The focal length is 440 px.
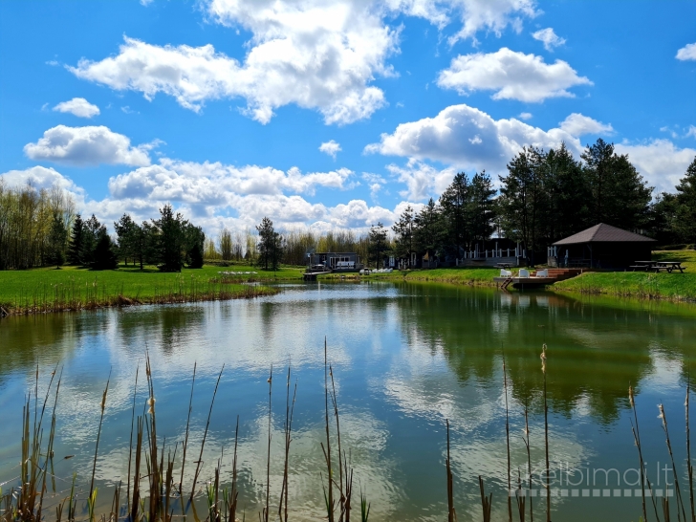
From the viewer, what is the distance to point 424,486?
455 cm

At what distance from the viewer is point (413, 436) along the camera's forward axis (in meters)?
5.78

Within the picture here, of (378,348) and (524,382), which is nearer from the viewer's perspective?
(524,382)

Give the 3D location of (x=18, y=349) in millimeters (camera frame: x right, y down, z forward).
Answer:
(-8240, 2213, 10977)

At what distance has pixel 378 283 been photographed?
44531 millimetres

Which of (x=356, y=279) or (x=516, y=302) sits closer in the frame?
(x=516, y=302)

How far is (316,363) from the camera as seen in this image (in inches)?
388

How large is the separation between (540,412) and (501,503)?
270cm

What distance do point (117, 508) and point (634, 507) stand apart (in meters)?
4.48

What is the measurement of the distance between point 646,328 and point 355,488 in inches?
524

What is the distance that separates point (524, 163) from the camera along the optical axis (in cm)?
4516

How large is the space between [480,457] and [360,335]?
848cm

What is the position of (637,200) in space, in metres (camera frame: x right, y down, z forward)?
(29.13, -6.11, 44.19)

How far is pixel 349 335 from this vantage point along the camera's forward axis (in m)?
13.5

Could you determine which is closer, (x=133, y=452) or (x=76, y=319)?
(x=133, y=452)

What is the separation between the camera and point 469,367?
30.7 ft

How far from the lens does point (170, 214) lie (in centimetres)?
4831

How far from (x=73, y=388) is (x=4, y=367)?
108 inches

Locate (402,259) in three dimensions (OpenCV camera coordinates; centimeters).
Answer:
(859, -22, 6856)

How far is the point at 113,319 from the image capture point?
1636 cm

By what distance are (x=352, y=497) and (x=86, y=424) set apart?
4205 millimetres

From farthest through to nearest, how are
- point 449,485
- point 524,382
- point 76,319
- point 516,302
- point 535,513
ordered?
point 516,302
point 76,319
point 524,382
point 535,513
point 449,485

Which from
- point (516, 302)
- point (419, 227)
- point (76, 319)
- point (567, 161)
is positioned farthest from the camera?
point (419, 227)
